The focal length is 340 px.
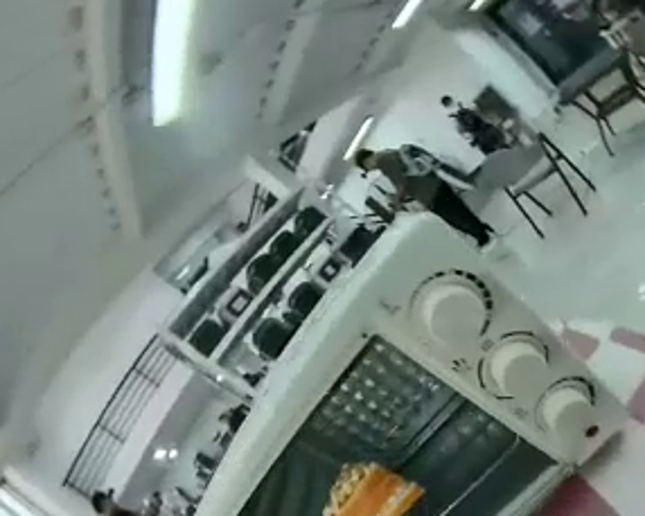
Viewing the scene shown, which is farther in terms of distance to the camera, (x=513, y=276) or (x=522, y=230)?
(x=522, y=230)

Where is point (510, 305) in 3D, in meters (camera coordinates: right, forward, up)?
(0.119, 0.195, -0.027)

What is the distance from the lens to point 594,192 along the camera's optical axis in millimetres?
2111

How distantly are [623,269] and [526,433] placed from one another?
167.6 cm

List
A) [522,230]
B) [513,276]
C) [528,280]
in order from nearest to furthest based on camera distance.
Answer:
[528,280] → [513,276] → [522,230]

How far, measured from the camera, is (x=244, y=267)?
3.500m

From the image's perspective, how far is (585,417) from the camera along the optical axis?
0.182 metres

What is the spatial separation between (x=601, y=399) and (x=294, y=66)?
4039 mm

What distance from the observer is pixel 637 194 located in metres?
1.571

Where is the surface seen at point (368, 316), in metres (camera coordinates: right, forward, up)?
(0.028, 0.213, -0.036)

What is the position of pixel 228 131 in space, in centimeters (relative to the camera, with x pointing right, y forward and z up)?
(-102.6, 390.6, 133.5)

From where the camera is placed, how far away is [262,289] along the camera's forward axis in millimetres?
2980

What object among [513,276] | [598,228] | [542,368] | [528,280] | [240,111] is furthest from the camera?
[240,111]

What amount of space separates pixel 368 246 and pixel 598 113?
91.01 inches

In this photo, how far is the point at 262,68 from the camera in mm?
3538

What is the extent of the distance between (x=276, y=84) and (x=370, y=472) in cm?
417.8

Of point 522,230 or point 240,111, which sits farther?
point 240,111

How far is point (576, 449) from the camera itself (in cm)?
19.7

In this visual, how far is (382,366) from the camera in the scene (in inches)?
17.60

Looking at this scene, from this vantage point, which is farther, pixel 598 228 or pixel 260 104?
pixel 260 104

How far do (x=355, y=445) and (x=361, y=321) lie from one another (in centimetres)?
33.5

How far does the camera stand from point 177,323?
2.725 meters

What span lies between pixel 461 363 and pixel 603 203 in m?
2.513
